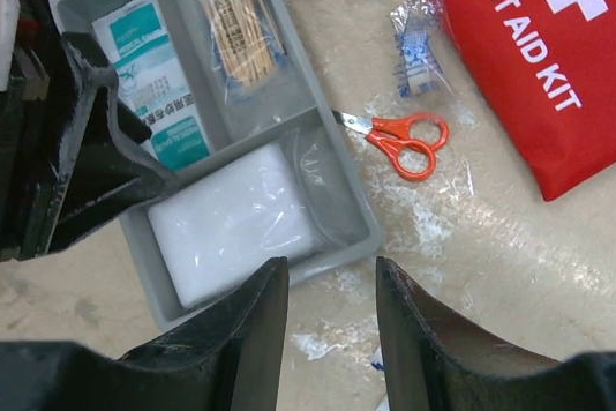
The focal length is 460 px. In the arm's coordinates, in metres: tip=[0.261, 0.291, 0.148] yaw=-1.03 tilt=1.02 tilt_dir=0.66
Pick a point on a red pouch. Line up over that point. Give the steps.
Red pouch: at (572, 21)
Where the gripper would land: (374, 270)
Gap right in the image ≈ 0.112 m
Gap up in the image ≈ 0.131 m
Image right, in the arm's axes = (cos(yaw), sin(yaw)) = (cos(-1.03), sin(-1.03)) = (0.515, -0.857)
Image up, in the arm's axes = (-sin(yaw), cos(yaw)) = (0.857, 0.515)
Move = gap right * image right + gap up * image up = 0.112 * (0.515, -0.857) + 0.131 * (0.857, 0.515) = (0.170, -0.029) m
Target = tip + move = (0.261, 0.291) + (0.170, -0.029) = (0.431, 0.262) m
Length of the move = sqrt(0.170^2 + (-0.029)^2) = 0.172 m
Lined up before the move (within 0.02 m)? 0.172 >= 0.02, so no
